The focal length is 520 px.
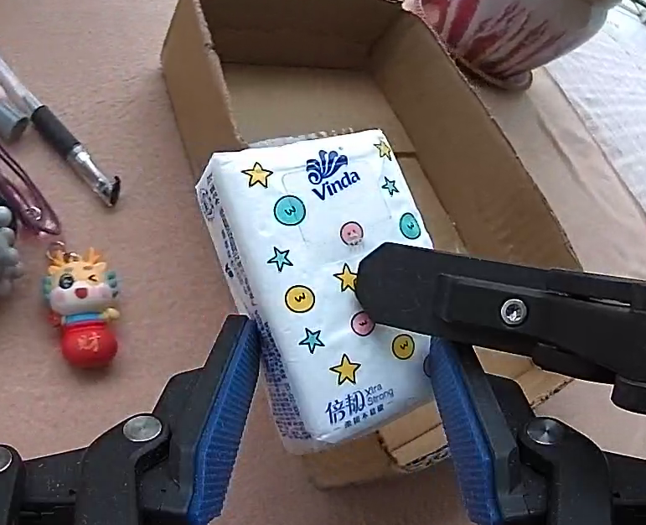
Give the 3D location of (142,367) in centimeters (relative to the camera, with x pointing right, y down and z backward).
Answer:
(-7.4, 4.5, -20.2)

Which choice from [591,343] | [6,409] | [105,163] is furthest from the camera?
[105,163]

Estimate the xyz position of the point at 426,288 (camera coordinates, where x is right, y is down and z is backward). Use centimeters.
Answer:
(2.1, 0.6, -10.6)

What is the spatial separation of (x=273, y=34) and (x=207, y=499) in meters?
0.285

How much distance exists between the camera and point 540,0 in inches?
14.02

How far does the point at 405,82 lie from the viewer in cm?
33.9

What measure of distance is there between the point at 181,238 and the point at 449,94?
0.639 ft

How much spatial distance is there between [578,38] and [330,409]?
1.383ft

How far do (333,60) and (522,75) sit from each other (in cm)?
24.5

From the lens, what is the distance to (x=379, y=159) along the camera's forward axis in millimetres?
134

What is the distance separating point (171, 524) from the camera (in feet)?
0.225

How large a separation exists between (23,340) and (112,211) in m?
0.076

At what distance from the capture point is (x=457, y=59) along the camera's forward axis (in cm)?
44.6

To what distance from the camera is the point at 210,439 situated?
0.081 m

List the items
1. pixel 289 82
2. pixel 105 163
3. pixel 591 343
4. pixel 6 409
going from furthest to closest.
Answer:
pixel 289 82 > pixel 105 163 > pixel 6 409 > pixel 591 343

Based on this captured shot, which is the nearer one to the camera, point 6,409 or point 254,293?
point 254,293

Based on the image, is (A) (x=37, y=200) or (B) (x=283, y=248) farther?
(A) (x=37, y=200)

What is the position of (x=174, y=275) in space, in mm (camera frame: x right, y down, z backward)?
(-67, 7, -229)

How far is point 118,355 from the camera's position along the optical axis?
0.656ft

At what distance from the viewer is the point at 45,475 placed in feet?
0.233

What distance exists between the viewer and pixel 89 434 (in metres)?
0.179

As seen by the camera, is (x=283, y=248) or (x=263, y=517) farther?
(x=263, y=517)
